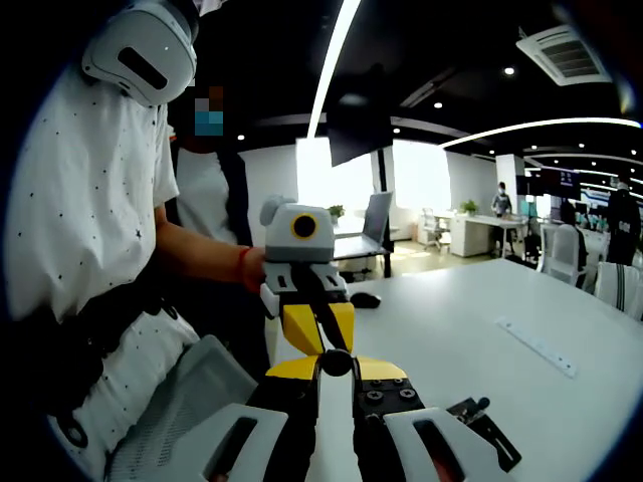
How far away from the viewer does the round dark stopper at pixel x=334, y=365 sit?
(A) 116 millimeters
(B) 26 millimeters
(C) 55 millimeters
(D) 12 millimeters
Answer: A
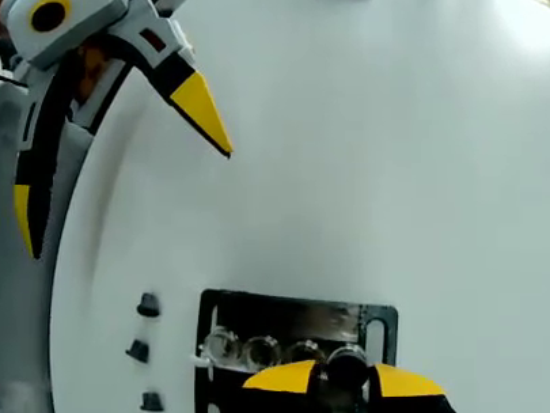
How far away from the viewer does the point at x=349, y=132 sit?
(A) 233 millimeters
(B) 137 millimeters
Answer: A
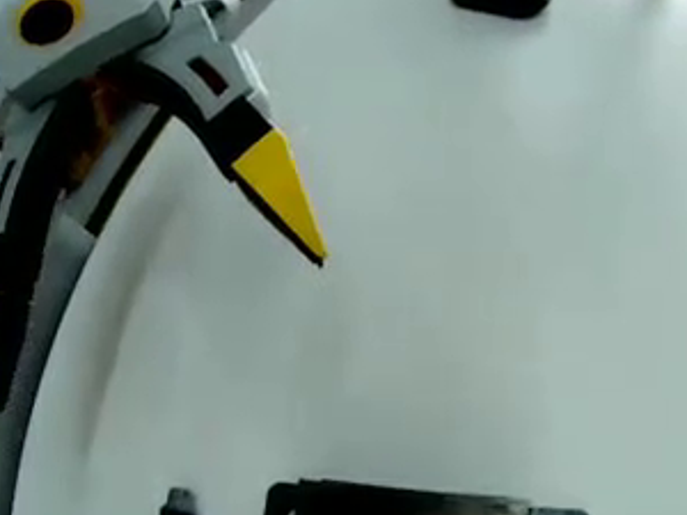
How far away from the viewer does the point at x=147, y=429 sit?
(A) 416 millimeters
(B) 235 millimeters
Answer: B
